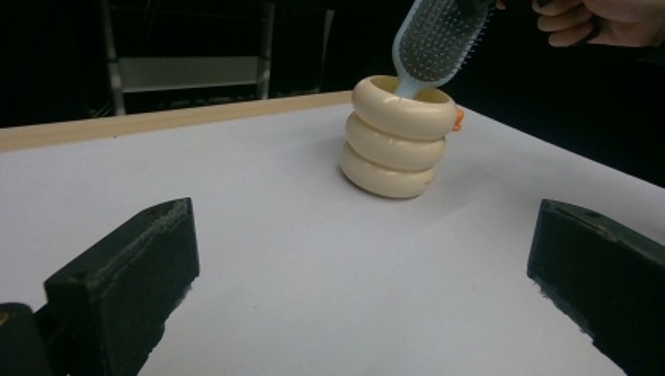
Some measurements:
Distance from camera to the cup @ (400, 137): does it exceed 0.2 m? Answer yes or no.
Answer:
Yes
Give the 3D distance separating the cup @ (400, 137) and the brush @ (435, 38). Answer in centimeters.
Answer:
10.0 cm
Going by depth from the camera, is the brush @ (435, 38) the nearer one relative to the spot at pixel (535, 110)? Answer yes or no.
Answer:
Yes
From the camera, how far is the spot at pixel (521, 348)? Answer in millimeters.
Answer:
225 mm
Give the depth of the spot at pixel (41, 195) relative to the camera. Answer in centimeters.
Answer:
25.7 cm
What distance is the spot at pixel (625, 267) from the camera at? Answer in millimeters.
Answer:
64 mm
